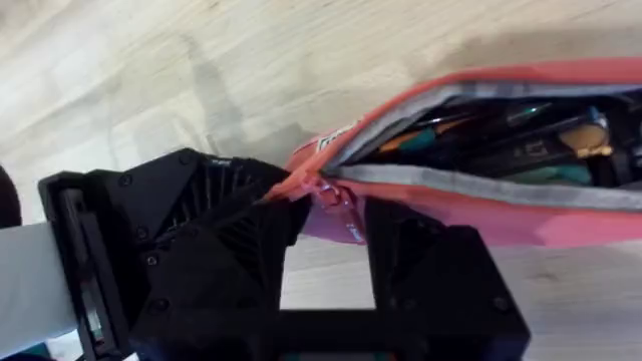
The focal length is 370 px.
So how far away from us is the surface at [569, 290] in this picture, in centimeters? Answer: 23.6 cm.
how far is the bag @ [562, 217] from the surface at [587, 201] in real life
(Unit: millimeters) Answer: 14 mm.
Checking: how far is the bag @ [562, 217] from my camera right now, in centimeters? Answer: 18.1 cm.
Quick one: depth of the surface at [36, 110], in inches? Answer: 17.5 in.
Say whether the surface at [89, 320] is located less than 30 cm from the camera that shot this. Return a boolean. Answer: True
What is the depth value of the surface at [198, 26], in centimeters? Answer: 32.4 cm.
